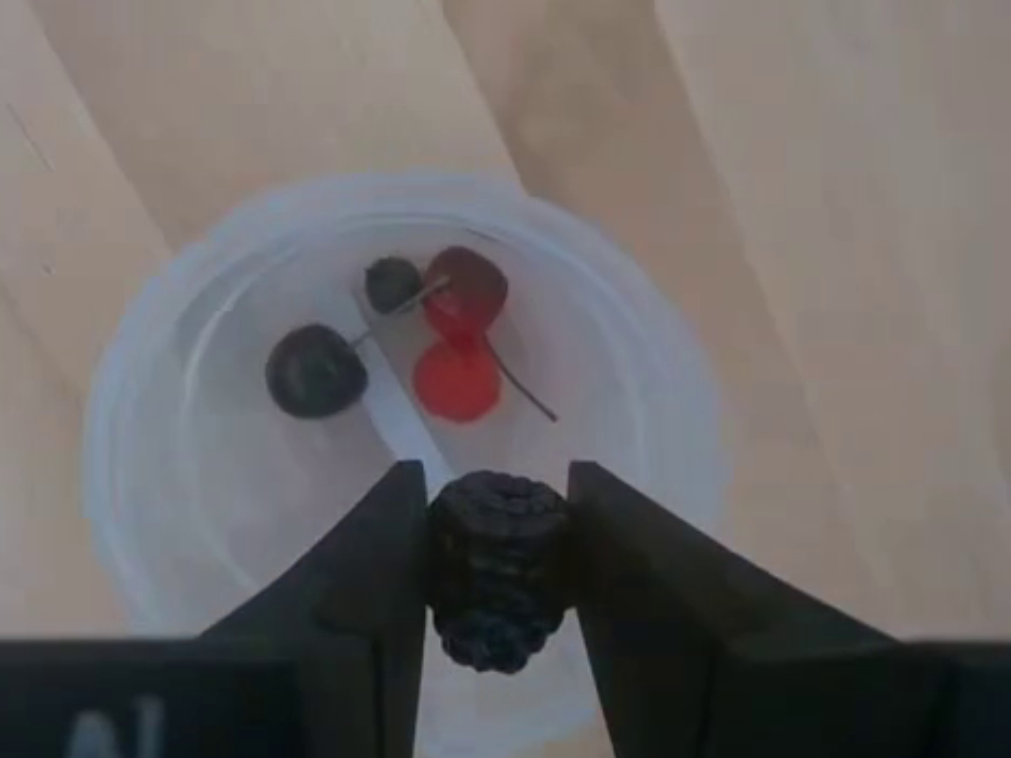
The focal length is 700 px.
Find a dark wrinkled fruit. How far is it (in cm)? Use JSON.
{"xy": [495, 515], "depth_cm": 9.5}
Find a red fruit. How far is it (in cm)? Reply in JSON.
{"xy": [456, 381], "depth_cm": 19.6}
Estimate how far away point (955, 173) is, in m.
0.183
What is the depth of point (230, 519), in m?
0.212
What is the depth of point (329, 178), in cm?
18.5
